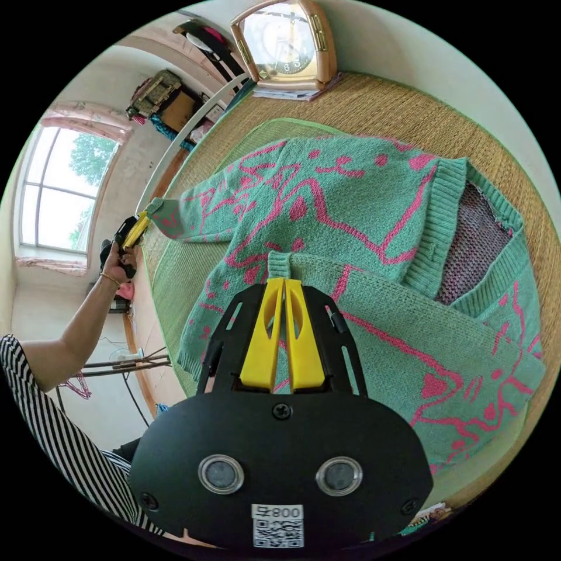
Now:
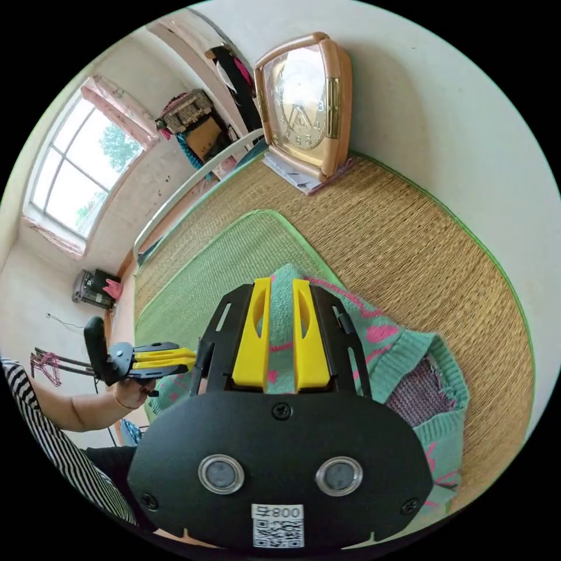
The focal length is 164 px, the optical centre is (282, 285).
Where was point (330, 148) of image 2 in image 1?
[322, 58]
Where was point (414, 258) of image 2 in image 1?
[421, 123]
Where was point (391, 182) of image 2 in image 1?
[381, 83]
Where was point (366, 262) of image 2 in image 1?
[383, 126]
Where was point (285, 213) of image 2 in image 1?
[292, 116]
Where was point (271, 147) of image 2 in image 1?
[259, 83]
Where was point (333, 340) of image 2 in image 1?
on the gripper
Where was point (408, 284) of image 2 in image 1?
[425, 138]
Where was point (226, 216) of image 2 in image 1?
[230, 142]
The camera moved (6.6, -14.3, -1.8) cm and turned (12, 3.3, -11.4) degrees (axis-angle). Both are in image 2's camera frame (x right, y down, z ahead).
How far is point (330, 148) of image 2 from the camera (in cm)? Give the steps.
In image 1: (322, 58)
Lens distortion: too large to triangulate
Depth by eye ≈ 21.7 cm
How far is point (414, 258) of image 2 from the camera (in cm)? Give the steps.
In image 1: (421, 123)
Lens distortion: too large to triangulate
Depth by eye ≈ 19.8 cm
